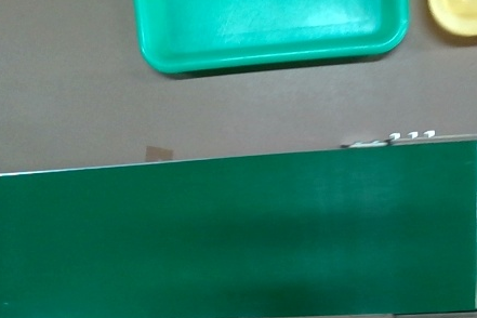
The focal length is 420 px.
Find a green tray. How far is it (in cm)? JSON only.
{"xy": [215, 8], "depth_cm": 40.8}
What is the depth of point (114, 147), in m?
0.44
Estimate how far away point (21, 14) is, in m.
0.43
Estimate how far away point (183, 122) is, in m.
0.43
